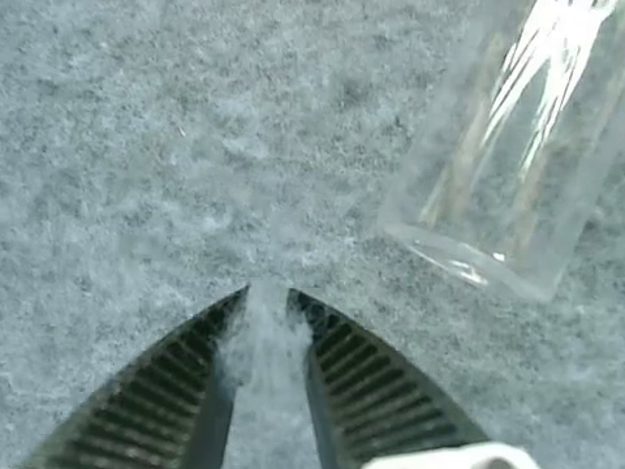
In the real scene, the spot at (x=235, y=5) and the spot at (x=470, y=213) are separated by 9cm, point to point.
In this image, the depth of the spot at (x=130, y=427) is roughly 9cm.
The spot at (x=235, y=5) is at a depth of 17cm.
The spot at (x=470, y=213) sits 15cm from the camera.
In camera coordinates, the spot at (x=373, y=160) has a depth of 16cm.
